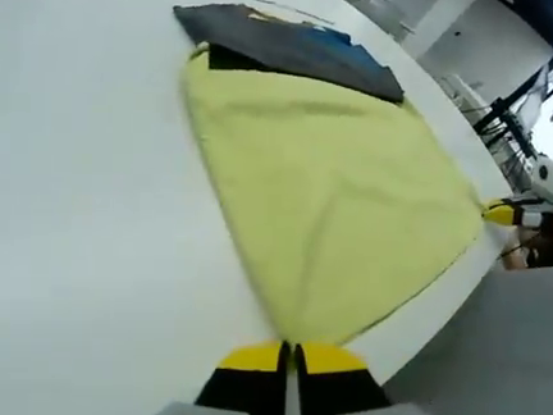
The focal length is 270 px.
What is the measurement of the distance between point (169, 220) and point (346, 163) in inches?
5.74

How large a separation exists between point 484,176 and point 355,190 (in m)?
0.429

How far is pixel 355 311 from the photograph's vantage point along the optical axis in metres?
0.149

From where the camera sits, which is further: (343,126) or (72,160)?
(343,126)

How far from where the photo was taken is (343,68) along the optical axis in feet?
1.050

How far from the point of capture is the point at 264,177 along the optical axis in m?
0.172

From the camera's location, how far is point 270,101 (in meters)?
0.207

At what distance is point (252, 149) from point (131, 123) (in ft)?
0.285

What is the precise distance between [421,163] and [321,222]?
0.196 metres

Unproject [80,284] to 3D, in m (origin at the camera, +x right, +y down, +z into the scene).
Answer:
(-0.093, 0.034, 0.098)

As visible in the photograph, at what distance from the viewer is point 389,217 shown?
205mm

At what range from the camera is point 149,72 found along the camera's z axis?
0.619ft

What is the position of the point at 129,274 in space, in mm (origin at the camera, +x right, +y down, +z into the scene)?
(-70, 31, 112)

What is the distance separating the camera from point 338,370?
0.083 meters

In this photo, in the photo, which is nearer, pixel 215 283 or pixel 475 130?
pixel 215 283

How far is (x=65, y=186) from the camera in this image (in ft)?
0.384

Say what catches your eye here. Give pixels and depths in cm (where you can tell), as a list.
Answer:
- dark grey cloth (289, 44): 29.3 cm
- yellow garment (328, 185): 19.1 cm
- white table (33, 210)

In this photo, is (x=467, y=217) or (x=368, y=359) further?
(x=467, y=217)
